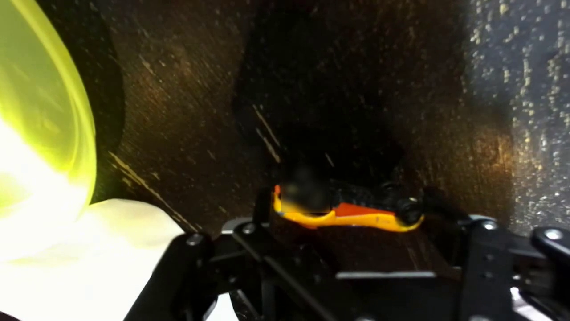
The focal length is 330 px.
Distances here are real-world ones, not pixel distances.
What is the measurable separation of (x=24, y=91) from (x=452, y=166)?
201 mm

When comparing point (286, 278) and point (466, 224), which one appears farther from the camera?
point (466, 224)

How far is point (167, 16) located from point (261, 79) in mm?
42

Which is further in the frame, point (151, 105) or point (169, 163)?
point (169, 163)

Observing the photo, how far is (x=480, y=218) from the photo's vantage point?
0.123 meters

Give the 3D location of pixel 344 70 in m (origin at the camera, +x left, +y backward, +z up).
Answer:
(-0.024, -0.136, 0.038)

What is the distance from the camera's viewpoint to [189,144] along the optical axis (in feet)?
0.516

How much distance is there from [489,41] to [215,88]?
0.370 ft

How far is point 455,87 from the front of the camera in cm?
14.3

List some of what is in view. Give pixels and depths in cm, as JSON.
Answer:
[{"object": "green bowl", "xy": [87, 116], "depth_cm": 13.9}]

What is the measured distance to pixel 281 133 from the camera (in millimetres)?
155

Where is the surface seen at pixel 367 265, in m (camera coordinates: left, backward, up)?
(-0.055, -0.226, -0.071)

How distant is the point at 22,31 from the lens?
0.119 metres

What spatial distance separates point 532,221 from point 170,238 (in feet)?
0.725

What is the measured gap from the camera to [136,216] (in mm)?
181

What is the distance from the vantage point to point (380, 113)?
15.0 centimetres

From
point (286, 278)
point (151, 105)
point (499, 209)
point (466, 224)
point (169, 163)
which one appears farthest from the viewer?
point (499, 209)

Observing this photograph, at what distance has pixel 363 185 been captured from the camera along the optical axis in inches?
7.00
